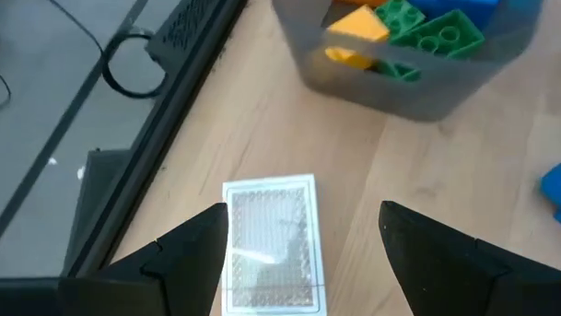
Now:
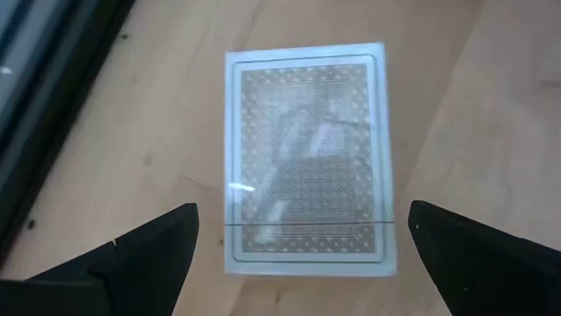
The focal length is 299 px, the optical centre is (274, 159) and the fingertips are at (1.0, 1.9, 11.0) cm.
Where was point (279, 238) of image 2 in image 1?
[254, 297]
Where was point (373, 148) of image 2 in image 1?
[309, 238]
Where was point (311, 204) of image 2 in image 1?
[274, 275]
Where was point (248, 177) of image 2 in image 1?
[236, 258]
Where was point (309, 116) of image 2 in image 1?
[271, 219]
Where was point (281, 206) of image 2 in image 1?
[256, 277]
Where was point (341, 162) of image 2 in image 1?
[290, 248]
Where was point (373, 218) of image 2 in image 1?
[311, 283]
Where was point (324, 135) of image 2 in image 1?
[280, 231]
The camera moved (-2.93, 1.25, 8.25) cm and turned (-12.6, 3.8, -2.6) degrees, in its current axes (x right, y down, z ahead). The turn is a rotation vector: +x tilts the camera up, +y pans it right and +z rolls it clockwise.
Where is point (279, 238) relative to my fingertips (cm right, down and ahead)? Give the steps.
Same point in image 1: (254, 297)
Lens distortion: small
With the camera's turn undone = (254, 297) rotated by (12.6, -3.8, 2.6) degrees = (232, 223)
Shift in x = 232 - 279 = -47 px
Pixels from centre = 232 - 274 = -42 px
Depth = (focal length * move right - pixels from centre * move ahead) / shift = (299 * (-2.93) - (-42) * 8.25) / (-47) = (-876.07 - (-346.5)) / (-47) = -529.57 / (-47) = 11.3 cm
Right of the camera = (x - centre x) * depth / focal length = (279 - 274) * 11.3 / 299 = 0.2 cm
Down from the camera = (y - centre y) * depth / focal length = (238 - 159) * 11.3 / 299 = 3.0 cm
Offset = (right, down, depth) - fingertips = (0.2, 3.0, 11.3) - (1.0, 1.9, 11.0) = (-0.8, 1.1, 0.3) cm
If I closed now, would that point be between the fingertips? maybe
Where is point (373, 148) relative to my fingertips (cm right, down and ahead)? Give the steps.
Same point in image 1: (309, 238)
Lens distortion: small
With the camera's turn undone = (309, 238) rotated by (12.6, -3.8, 2.6) degrees = (286, 171)
Shift in x = 286 - 373 = -87 px
Pixels from centre = 286 - 274 = 12 px
Depth = (focal length * move right - pixels from centre * move ahead) / shift = (299 * (-2.93) - 12 * 8.25) / (-87) = (-876.07 - 99) / (-87) = -975.07 / (-87) = 11.2 cm
Right of the camera = (x - centre x) * depth / focal length = (373 - 274) * 11.2 / 299 = 3.7 cm
Down from the camera = (y - centre y) * depth / focal length = (148 - 159) * 11.2 / 299 = -0.4 cm
Offset = (right, down, depth) - fingertips = (3.7, -0.4, 11.2) - (1.0, 1.9, 11.0) = (2.7, -2.3, 0.2) cm
If I closed now, would that point be between the fingertips? no
